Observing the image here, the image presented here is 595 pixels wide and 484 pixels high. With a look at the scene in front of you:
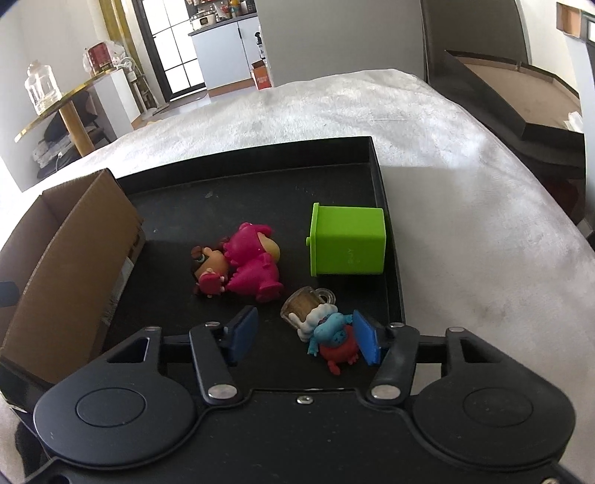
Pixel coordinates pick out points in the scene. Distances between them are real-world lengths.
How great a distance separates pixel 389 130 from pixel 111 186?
14.05 inches

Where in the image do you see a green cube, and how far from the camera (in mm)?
(347,241), 173 mm

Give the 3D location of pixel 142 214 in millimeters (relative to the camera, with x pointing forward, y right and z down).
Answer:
(314, -212, -39)

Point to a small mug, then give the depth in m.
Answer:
(302, 303), 0.176 m

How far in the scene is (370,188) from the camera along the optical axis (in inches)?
10.58

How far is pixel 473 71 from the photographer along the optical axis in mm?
409

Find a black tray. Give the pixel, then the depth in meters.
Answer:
(238, 193), 0.299 meters

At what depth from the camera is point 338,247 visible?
17.6cm

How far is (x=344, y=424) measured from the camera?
1.84 inches

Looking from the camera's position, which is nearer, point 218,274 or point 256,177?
point 218,274

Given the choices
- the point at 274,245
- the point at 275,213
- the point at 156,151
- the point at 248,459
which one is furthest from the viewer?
the point at 156,151

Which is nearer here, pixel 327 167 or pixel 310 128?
pixel 327 167

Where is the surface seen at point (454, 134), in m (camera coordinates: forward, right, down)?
(0.321, 0.206, -0.150)

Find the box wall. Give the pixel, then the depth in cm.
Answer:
(73, 260), 16.3 cm

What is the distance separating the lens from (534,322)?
140 millimetres

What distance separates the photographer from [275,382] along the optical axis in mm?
159

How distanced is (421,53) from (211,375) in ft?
5.980

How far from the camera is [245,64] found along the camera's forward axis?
2.266m

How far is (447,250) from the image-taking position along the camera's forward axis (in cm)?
20.0

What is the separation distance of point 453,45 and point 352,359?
2.687ft

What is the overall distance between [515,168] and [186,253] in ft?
1.231
